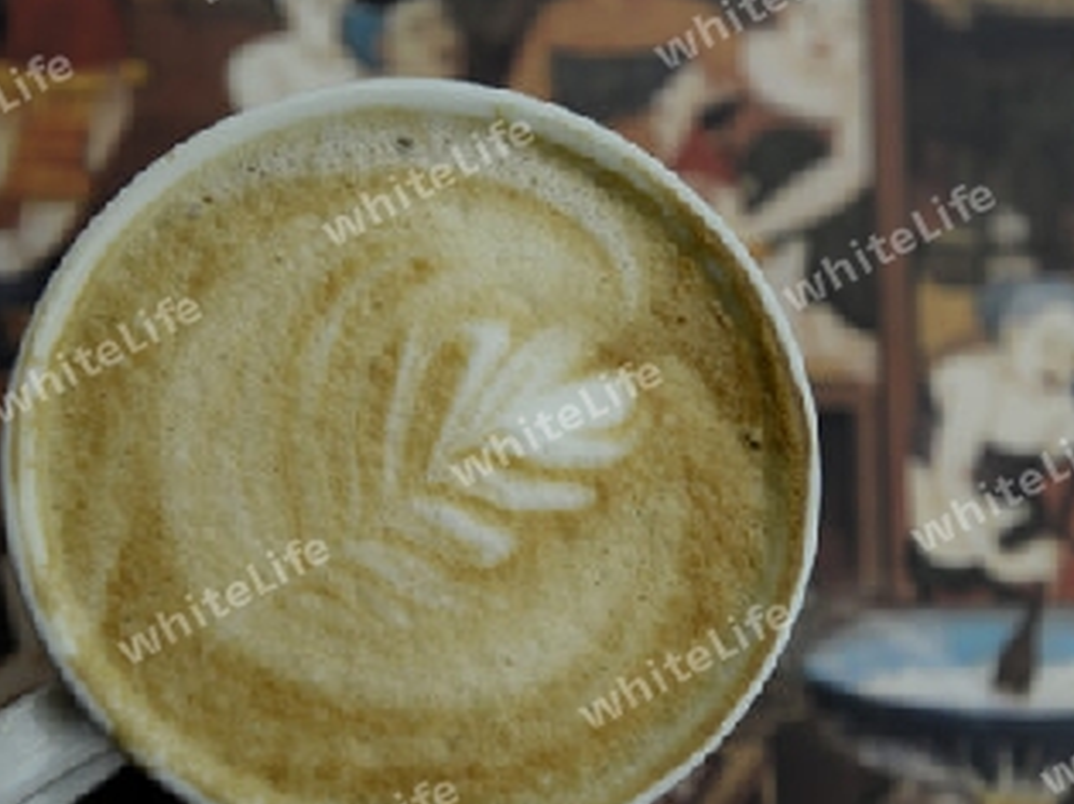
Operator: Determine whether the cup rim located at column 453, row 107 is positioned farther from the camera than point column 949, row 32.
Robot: no
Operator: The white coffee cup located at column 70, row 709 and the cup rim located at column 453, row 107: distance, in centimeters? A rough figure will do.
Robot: 9 cm
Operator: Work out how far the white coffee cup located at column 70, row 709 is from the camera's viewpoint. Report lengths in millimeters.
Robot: 275 mm
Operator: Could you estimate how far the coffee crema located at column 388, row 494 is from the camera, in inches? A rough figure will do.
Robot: 11 in
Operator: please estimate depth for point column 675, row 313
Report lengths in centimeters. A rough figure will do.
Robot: 29 cm
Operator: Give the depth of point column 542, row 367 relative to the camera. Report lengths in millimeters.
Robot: 283 mm
